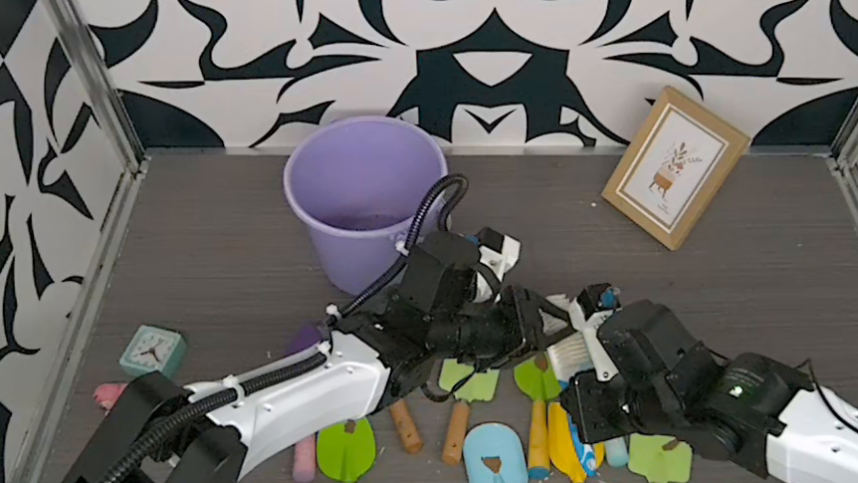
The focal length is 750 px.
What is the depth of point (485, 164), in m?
1.236
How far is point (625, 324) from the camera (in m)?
0.620
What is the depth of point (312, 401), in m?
0.556
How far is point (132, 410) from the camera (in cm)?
48.2
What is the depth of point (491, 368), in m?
0.779
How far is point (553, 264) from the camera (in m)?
1.095
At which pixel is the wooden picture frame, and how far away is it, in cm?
(683, 158), 108.3 cm
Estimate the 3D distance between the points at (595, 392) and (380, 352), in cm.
21.9
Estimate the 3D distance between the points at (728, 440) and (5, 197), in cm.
87.9
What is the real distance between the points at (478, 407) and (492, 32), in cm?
54.2
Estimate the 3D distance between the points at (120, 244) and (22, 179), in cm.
21.7
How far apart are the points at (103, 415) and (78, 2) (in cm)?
56.4
